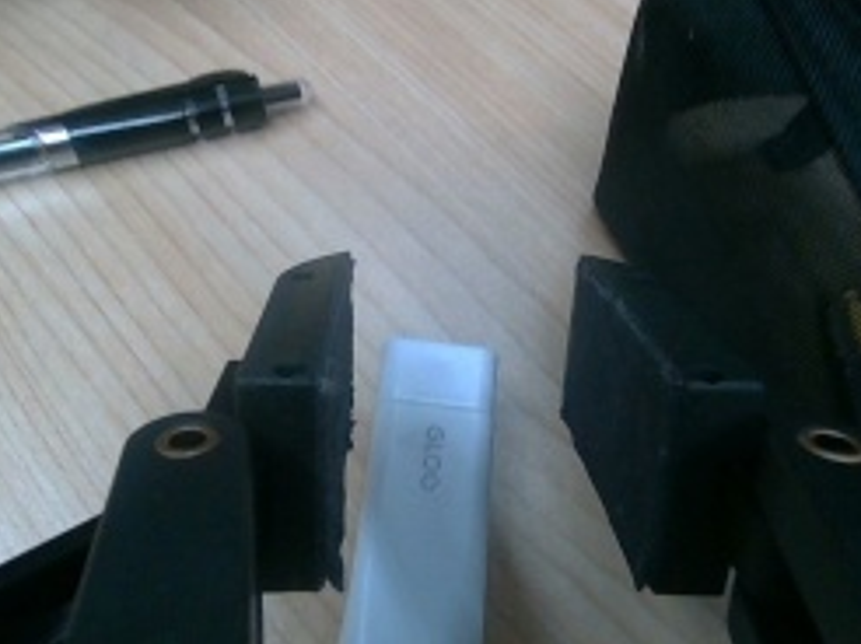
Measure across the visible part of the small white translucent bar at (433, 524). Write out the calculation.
Actual span ≈ 1.9 cm
Opposite edges: (363, 521), (489, 527)
Apparent span = sqrt((489 - 363)^2 + (527 - 521)^2) = 126 px
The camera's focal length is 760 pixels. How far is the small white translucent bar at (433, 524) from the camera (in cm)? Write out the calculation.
Distance from the camera = focal length * actual span / apparent span = 760 * 1.9 / 126 = 11.5 cm
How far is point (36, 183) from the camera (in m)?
0.169
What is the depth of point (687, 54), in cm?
10.9
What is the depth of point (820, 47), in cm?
9.6
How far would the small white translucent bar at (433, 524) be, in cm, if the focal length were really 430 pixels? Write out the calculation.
Distance from the camera = focal length * actual span / apparent span = 430 * 1.9 / 126 = 6.5 cm
